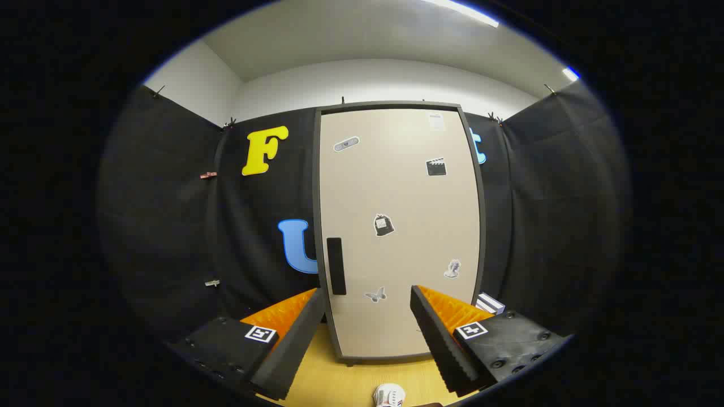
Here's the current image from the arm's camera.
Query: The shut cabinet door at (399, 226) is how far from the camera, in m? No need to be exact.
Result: 0.37m
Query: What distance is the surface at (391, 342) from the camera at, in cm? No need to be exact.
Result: 38cm
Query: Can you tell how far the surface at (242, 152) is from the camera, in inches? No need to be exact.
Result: 32in
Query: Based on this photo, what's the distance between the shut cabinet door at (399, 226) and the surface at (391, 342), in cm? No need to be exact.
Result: 38cm
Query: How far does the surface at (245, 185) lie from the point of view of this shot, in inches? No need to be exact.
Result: 32in
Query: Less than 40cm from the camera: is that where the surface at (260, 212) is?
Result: nope
